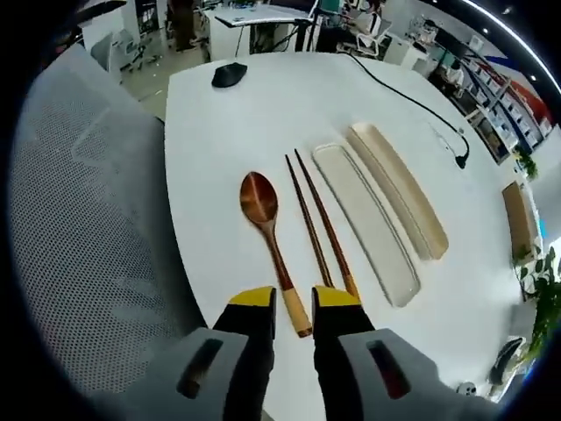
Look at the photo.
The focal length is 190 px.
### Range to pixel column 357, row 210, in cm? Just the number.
23

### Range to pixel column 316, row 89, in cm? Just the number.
34

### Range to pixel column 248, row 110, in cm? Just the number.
28

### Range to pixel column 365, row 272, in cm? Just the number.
19

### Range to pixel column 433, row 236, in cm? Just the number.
21

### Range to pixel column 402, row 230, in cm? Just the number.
22

